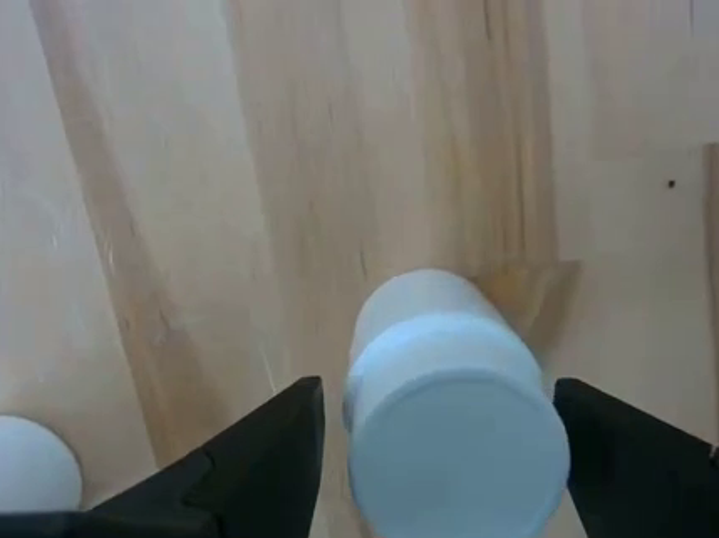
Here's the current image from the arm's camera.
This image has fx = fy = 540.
Operator: Quick one: fingertip distance to the round white cap at (446, 421)? (Unit: inches) Format: JSON
Robot: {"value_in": 0.7}
